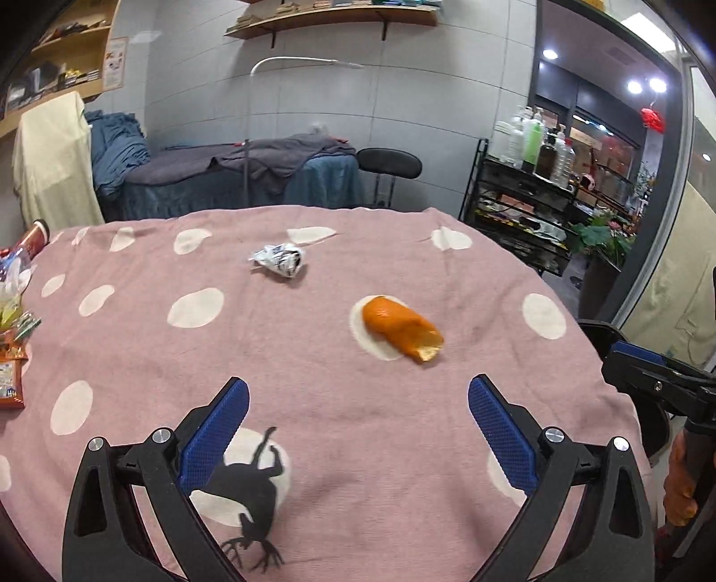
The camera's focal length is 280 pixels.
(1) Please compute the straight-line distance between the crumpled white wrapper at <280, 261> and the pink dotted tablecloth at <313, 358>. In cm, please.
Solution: 12.1 centimeters
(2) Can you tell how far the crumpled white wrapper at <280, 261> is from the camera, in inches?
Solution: 11.2 inches
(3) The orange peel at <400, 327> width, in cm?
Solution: 3.9 centimeters
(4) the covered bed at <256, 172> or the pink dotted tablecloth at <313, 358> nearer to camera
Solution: The pink dotted tablecloth
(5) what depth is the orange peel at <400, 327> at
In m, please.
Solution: 0.245 meters
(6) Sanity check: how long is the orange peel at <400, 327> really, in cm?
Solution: 8.4 centimeters
